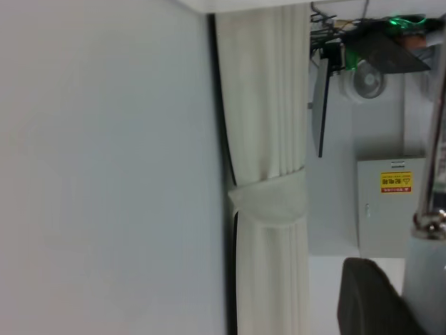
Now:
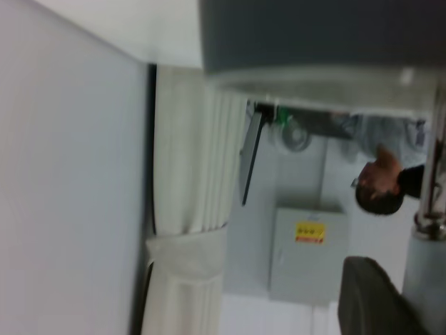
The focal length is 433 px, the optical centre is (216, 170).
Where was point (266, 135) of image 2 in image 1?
[336, 86]
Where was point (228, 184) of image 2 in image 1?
[301, 127]
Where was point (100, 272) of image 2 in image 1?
[189, 218]
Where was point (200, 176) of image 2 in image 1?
[271, 121]
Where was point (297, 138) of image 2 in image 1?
[370, 84]
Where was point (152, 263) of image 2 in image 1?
[236, 213]
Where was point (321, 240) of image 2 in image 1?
[409, 188]
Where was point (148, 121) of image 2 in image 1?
[213, 74]
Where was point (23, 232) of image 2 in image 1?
[117, 174]
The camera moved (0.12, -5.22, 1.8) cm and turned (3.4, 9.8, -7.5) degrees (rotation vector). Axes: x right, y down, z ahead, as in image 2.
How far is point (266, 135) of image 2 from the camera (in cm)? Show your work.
In image 1: (336, 86)
Lens distortion: small
Corrected for the turn = (336, 86) rotated by (-3.4, -9.8, 7.5) degrees = (266, 126)
Shift in y = 126 - 135 = -9 px, too small to triangulate
Depth ≈ 278.4 cm
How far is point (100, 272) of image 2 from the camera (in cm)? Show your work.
In image 1: (189, 218)
Lens distortion: small
Corrected for the turn = (189, 218) rotated by (-3.4, -9.8, 7.5) degrees = (105, 237)
Shift in y = 237 - 272 = -35 px
Pixels from centre = 237 - 170 = 67 px
Depth = (focal length · move down - pixels from centre · move ahead) / shift = (433 · (-5.22) - 67 · 1.8) / (-35) = (-2260.26 - 120.6) / (-35) = -2380.86 / (-35) = 68.0 cm
